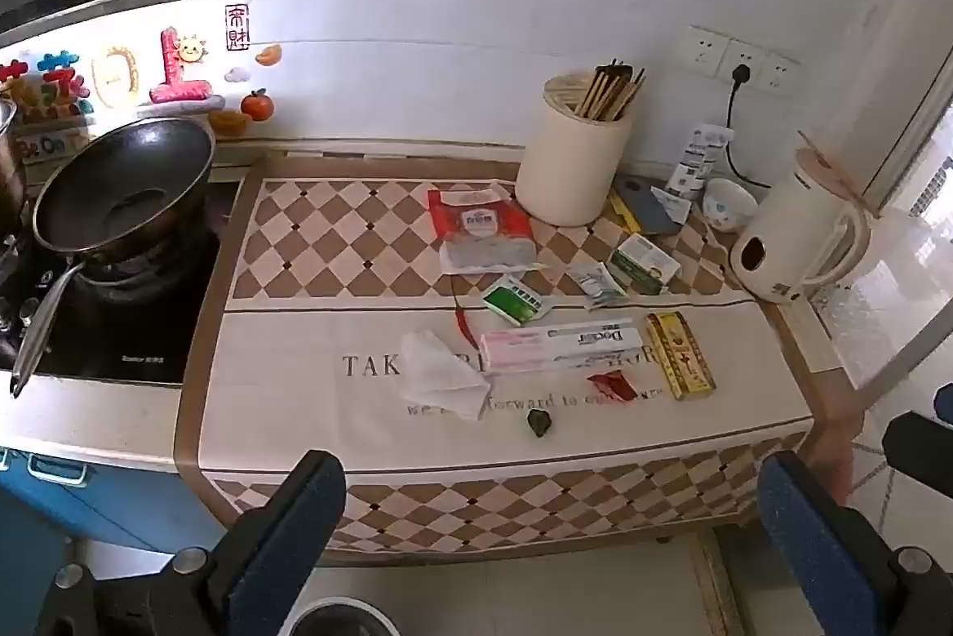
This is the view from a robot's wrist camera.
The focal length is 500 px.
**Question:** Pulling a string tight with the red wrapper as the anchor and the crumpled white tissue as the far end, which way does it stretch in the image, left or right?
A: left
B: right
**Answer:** A

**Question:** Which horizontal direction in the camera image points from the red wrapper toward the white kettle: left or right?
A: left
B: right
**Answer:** B

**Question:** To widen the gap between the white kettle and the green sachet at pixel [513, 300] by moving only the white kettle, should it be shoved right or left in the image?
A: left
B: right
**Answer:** B

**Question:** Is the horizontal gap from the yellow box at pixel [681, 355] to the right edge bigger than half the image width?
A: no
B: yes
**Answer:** A

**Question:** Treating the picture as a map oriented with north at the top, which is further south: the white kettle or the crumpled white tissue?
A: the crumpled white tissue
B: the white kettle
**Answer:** A

